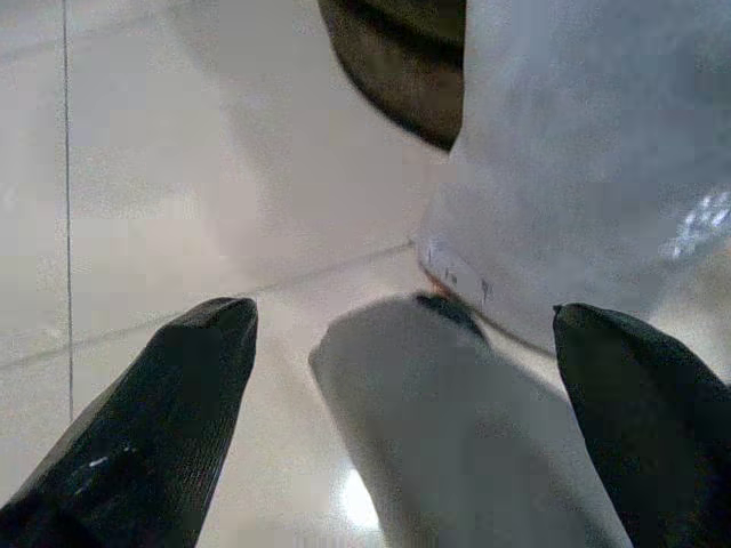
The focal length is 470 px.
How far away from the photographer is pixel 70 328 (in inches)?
21.38

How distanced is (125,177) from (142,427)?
0.649 meters

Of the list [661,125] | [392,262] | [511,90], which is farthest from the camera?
[392,262]

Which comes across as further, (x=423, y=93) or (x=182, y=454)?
(x=423, y=93)

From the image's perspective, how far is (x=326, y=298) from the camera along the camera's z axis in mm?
529

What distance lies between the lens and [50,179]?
2.045 ft

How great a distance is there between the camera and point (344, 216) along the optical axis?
0.567 m

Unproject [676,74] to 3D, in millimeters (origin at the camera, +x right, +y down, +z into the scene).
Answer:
(149, -99, 225)

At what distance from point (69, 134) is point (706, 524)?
79.2 cm

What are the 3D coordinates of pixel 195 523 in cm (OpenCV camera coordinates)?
(-2.9, 4.0, 7.5)

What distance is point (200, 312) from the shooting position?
88 millimetres

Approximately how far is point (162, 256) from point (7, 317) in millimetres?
196

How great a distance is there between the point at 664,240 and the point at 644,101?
0.322 feet

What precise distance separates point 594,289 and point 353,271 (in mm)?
266

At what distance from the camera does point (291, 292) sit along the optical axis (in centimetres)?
53.5

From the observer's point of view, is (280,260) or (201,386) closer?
(201,386)

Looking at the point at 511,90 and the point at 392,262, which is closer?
the point at 511,90

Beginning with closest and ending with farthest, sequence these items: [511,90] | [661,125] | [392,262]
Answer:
[661,125]
[511,90]
[392,262]

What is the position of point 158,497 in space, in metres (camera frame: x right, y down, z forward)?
(-0.029, 0.030, 0.063)

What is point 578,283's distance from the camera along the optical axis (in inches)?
14.19

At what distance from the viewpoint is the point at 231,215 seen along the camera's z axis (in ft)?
1.906

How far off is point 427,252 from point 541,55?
0.899 ft

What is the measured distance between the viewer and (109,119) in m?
0.657
